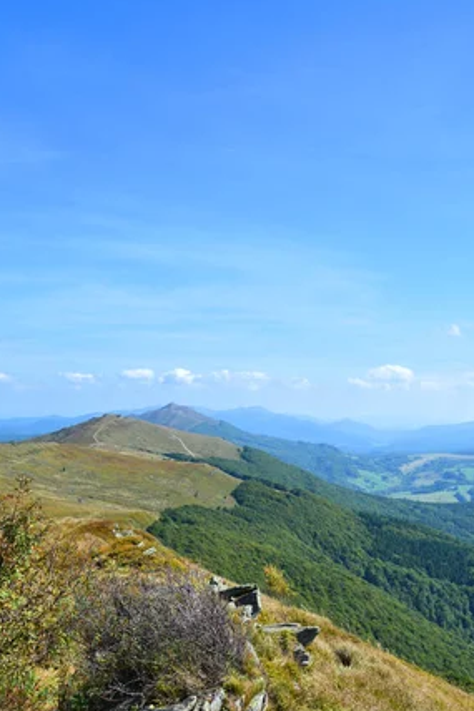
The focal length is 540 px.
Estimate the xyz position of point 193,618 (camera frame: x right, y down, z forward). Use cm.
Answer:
(-95, 582, 1166)

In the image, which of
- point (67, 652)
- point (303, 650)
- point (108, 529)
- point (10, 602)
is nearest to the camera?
point (10, 602)

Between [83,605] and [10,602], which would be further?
[83,605]

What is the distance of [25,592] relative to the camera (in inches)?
390

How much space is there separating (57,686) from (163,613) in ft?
8.63

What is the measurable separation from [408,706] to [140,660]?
9902mm

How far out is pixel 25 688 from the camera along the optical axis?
9.10m

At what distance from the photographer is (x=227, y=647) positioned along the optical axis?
38.7 ft

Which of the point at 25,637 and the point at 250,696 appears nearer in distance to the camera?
the point at 25,637

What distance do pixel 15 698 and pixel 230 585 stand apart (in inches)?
692

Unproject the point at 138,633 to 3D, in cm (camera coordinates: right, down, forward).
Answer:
(-214, 611, 1158)

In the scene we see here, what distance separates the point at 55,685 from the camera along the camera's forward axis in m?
11.3

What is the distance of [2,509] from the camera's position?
429 inches

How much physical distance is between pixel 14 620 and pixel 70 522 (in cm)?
5335

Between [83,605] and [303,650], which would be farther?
[303,650]

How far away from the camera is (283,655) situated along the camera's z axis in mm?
15952

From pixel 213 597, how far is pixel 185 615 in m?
1.40

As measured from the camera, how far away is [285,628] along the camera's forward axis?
18.7 metres

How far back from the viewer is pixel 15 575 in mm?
9472

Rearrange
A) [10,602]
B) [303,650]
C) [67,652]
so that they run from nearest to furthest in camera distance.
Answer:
[10,602] < [67,652] < [303,650]

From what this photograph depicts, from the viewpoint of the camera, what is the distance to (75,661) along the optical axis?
37.4ft

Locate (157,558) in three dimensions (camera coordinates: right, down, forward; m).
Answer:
(-4.38, 11.24, 29.17)

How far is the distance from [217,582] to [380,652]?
8.23 meters
